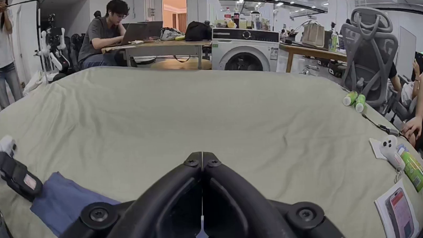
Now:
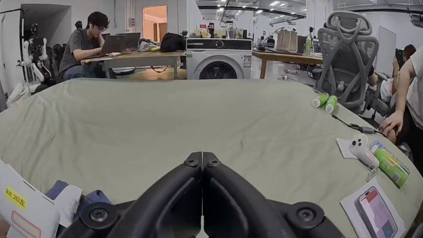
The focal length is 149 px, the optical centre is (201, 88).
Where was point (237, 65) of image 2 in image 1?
[263, 57]
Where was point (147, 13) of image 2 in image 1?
[166, 4]
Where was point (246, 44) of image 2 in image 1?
[274, 36]
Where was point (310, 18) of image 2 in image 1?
[331, 13]
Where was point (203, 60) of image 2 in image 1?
[229, 50]
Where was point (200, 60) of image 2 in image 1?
[226, 50]
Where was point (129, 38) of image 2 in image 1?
[152, 26]
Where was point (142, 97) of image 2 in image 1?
[170, 86]
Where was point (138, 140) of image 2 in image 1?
[172, 134]
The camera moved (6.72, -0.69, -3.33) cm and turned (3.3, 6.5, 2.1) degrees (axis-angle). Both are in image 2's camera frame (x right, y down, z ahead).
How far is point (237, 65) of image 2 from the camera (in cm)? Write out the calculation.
Match in image 1: (263, 57)
Lens distortion: too large to triangulate
Depth ≈ 130.4 cm
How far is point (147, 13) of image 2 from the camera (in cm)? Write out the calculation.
Match in image 1: (166, 4)
Lens distortion: too large to triangulate
Depth ≈ 591.8 cm
